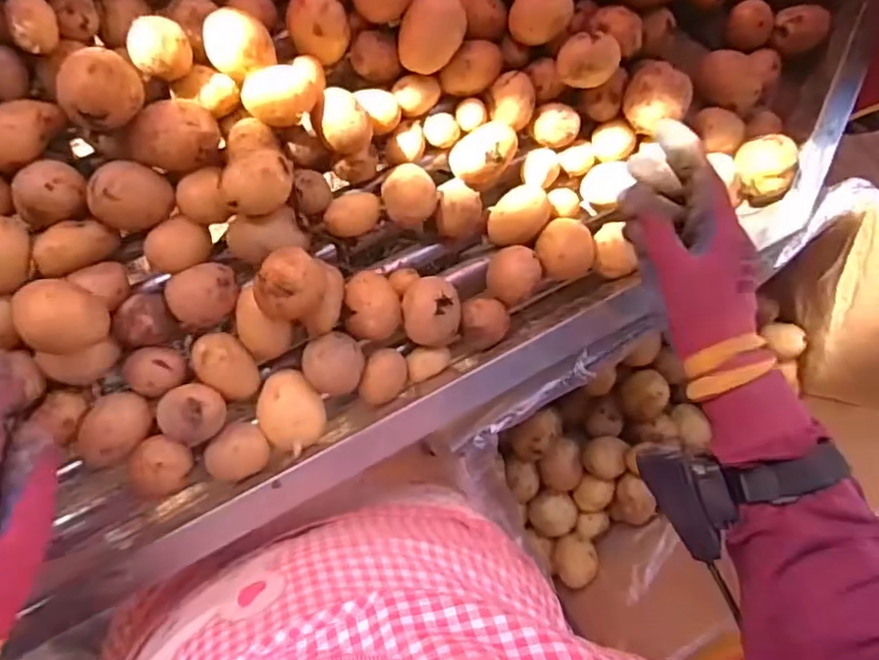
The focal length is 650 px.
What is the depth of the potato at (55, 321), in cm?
40.4
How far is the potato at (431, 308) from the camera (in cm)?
47.5
